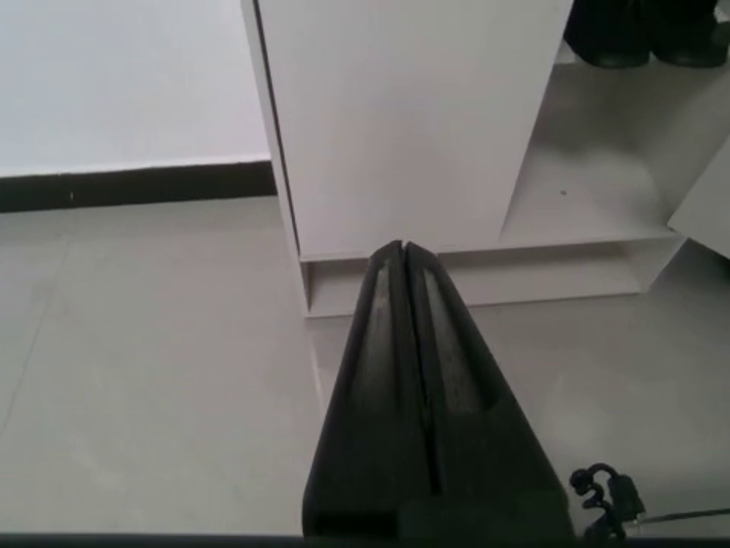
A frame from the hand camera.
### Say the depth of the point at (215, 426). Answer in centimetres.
53.9

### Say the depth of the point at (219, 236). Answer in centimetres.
69.1

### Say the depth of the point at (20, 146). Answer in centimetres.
64.1

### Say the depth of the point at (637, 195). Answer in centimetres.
56.4

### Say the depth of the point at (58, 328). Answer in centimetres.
60.5

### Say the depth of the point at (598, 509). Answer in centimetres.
48.8

